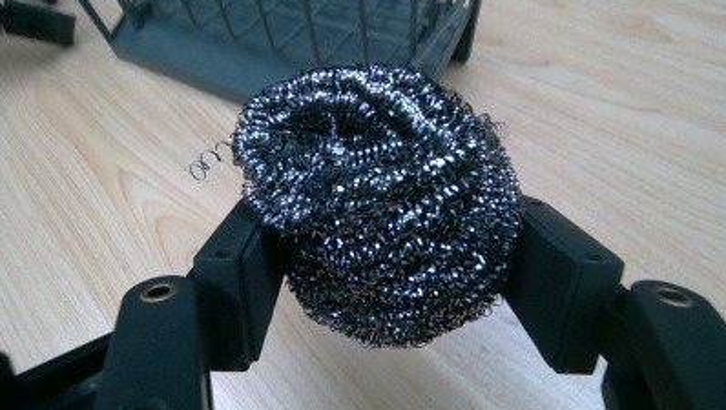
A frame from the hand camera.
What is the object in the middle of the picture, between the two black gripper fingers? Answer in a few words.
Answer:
A metal scouring pad
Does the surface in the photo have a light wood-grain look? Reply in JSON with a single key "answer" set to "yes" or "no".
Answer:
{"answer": "yes"}
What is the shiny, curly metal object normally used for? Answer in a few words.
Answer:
Scrubbing dirty pots and pans
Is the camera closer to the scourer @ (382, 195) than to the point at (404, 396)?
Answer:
Yep
